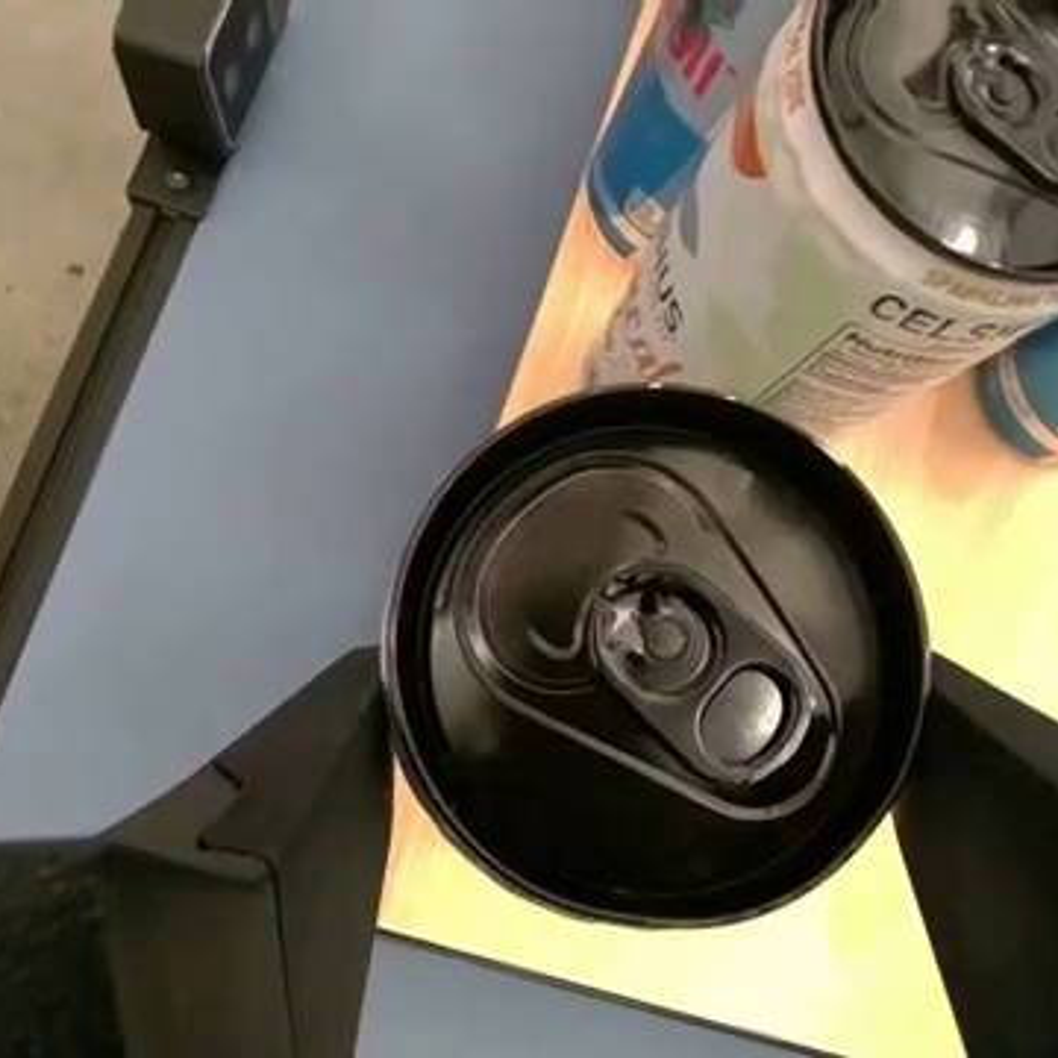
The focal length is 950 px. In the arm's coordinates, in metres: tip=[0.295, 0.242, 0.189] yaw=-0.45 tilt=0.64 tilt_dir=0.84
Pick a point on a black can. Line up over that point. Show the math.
Black can: at (653, 636)
Where the gripper would land: (653, 691)
Offset right in the image ~ -0.005 m
Offset up in the image ~ 0.003 m
Image right, in the arm's axes = (cos(yaw), sin(yaw)) = (cos(-0.45), sin(-0.45)) = (0.900, -0.435)
Image up, in the arm's axes = (-sin(yaw), cos(yaw)) = (0.435, 0.900)
Move = offset right * image right + offset up * image up = -0.005 * (0.900, -0.435) + 0.003 * (0.435, 0.900) = (-0.003, 0.005) m
Target = tip + move = (0.295, 0.242) + (-0.003, 0.005) = (0.292, 0.247) m
Distance to move = sqrt((-0.003)**2 + 0.005**2) = 0.006 m
Already lined up (within 0.02 m)? 0.006 < 0.02, so yes
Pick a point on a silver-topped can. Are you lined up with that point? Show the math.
Silver-topped can: at (936, 186)
Where the gripper would land: (653, 691)
Offset right in the image ~ 0.034 m
Offset up in the image ~ 0.062 m
Image right, in the arm's axes = (cos(yaw), sin(yaw)) = (cos(-0.45), sin(-0.45)) = (0.900, -0.435)
Image up, in the arm's axes = (-sin(yaw), cos(yaw)) = (0.435, 0.900)
Move = offset right * image right + offset up * image up = 0.034 * (0.900, -0.435) + 0.062 * (0.435, 0.900) = (0.058, 0.041) m
Target = tip + move = (0.295, 0.242) + (0.058, 0.041) = (0.353, 0.283) m
Distance to move = sqrt(0.058**2 + 0.041**2) = 0.071 m
Lined up (within 0.02 m)? 0.071 >= 0.02, so no
